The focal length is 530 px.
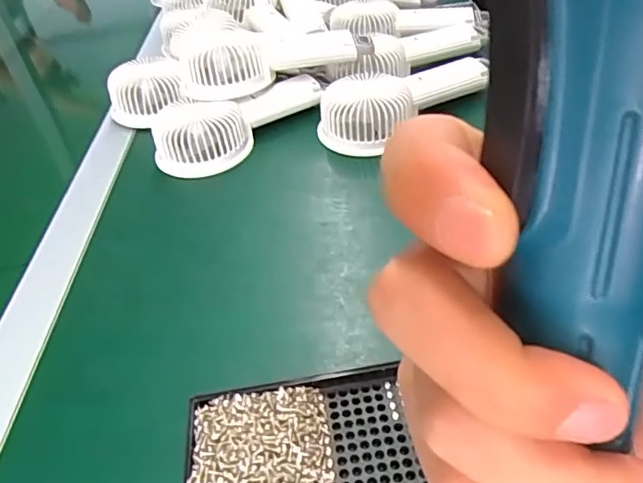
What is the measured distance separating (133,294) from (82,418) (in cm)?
9.3

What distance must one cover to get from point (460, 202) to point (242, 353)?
9.77 inches

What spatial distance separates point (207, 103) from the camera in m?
0.475

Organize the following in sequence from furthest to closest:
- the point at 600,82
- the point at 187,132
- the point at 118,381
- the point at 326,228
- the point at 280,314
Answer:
the point at 187,132, the point at 326,228, the point at 280,314, the point at 118,381, the point at 600,82

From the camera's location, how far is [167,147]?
455mm

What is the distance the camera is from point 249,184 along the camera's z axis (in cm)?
45.1

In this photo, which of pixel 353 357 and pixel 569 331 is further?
pixel 353 357

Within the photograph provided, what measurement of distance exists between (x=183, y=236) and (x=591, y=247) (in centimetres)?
35.0

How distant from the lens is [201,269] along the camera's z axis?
382mm

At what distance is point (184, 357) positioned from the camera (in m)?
0.320

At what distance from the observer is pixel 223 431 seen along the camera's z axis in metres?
0.260

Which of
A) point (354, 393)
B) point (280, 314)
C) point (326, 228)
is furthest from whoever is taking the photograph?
point (326, 228)

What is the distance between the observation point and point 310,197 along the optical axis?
1.402 ft

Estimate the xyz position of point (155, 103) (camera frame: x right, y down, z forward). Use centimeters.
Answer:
(-16.4, -13.6, 52.0)

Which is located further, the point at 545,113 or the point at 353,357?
the point at 353,357

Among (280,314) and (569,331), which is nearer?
(569,331)

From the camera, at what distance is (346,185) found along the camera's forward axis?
432 mm

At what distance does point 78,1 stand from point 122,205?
1.420 m

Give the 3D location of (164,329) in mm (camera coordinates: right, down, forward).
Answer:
(-101, 56, 338)

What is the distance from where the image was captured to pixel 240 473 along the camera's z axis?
0.800 feet

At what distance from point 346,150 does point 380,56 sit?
0.373 ft

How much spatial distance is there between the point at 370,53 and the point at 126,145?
0.257 m

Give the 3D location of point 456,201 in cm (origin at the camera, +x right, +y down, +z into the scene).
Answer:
(2.4, -0.7, 9.5)
